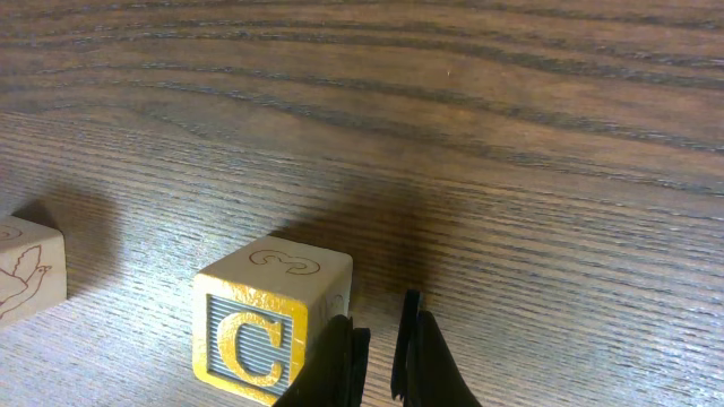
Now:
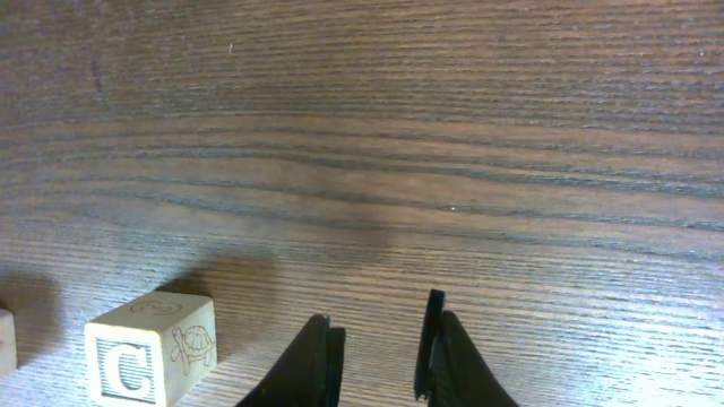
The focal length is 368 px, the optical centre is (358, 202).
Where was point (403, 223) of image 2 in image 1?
[644, 169]
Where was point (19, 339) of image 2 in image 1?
[70, 266]
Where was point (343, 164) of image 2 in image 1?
[560, 67]
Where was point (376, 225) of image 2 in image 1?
[595, 169]
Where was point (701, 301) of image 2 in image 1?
out of view
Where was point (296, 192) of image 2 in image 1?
[471, 107]
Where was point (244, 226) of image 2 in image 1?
[379, 152]
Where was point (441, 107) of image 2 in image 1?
out of view
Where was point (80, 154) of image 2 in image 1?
[153, 31]
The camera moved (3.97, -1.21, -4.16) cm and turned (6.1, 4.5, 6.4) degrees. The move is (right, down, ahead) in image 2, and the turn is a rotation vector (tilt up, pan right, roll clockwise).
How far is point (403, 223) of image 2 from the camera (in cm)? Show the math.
In image 1: (644, 169)
Lens distortion: small
Without the rotation = (644, 169) rotated by (-6.1, -4.5, -6.4) degrees = (595, 181)
Disparity in x = 595 − 403 = 192 px
Pixels from centre = 595 − 358 = 237 px
Depth = (focal length × move right − pixels from centre × move ahead) / disparity = (368 × 3.97 − 237 × (-4.16)) / 192 = (1460.96 − (-985.92)) / 192 = 2446.88 / 192 = 12.7 cm
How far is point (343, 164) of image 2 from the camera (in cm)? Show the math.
In image 1: (560, 67)
Lens distortion: small
Without the rotation = (560, 67) rotated by (-6.1, -4.5, -6.4) degrees = (505, 96)
Disparity in x = 505 − 343 = 162 px
Pixels from centre = 505 − 358 = 147 px
Depth = (focal length × move right − pixels from centre × move ahead) / disparity = (368 × 3.97 − 147 × (-4.16)) / 162 = (1460.96 − (-611.52)) / 162 = 2072.48 / 162 = 12.8 cm
